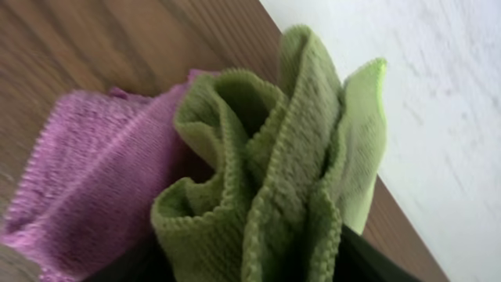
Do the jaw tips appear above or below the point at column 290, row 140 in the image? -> In the image, the jaw tips are below the point at column 290, row 140.
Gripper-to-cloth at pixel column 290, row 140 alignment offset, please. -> 0.5 inches right and 1.5 inches up should do it.
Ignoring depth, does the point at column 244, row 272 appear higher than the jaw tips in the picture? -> No.
